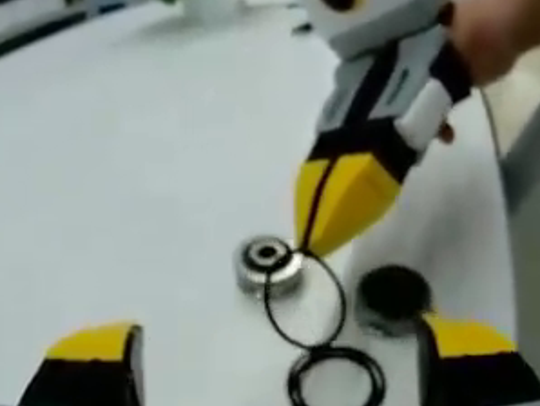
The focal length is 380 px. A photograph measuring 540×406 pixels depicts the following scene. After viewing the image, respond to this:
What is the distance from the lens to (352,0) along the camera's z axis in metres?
0.187

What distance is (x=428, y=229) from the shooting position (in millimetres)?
261

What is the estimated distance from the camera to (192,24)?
0.865 meters

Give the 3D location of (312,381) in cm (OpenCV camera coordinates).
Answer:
(2.1, 9.3, 18.3)

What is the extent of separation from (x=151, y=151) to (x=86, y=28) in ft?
3.083

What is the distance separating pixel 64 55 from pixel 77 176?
23.77 inches

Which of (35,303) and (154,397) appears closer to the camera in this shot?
(154,397)

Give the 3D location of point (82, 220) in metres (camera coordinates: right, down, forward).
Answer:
(-0.154, 0.018, 0.292)

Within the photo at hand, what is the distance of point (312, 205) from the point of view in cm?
18.1

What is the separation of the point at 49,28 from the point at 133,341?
9.638 feet

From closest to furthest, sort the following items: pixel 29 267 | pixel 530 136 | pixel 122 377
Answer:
1. pixel 122 377
2. pixel 29 267
3. pixel 530 136

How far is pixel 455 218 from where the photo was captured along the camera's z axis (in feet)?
0.874

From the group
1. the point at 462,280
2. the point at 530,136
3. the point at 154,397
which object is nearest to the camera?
the point at 154,397

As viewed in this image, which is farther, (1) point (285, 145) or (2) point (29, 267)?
(1) point (285, 145)

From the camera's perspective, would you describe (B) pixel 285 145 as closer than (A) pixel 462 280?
No

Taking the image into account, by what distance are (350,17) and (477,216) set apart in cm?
17.7

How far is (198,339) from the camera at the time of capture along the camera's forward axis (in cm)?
20.5

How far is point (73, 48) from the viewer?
2.695ft

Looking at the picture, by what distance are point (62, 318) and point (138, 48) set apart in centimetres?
66.7

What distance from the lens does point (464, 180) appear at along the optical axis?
302mm

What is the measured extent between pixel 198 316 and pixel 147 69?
50.2cm

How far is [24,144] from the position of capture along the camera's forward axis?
0.409m

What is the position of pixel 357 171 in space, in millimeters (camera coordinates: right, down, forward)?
(38, -13, 165)
